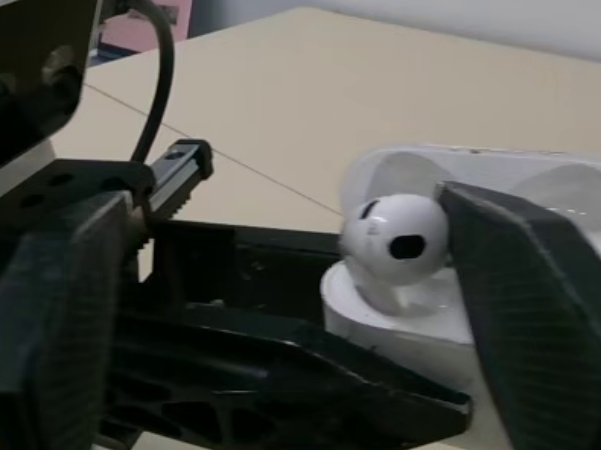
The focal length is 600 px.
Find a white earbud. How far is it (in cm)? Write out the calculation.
Location: (394, 237)
Edges: (356, 283), (436, 203)
Apparent size = √((436 − 356)² + (283 − 203)²) = 113 px
Physical size ≈ 1.9 cm
Distance = focal length × physical size ÷ apparent size = 600 × 1.9 ÷ 113 = 10.1 cm
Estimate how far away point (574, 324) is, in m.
0.065
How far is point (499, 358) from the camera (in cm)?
8.1
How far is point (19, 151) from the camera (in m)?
0.132
